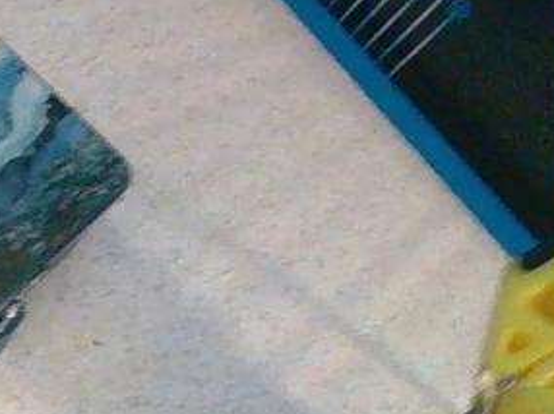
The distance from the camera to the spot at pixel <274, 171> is 57 cm.
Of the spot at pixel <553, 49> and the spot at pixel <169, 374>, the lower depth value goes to the spot at pixel <169, 374>.
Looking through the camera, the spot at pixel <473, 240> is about 68 cm away.
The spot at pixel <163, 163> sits 51 cm from the camera.
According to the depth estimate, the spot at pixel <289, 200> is 57 cm from the camera.
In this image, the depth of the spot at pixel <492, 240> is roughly 70 cm.
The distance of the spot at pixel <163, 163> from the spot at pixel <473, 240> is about 30 cm.
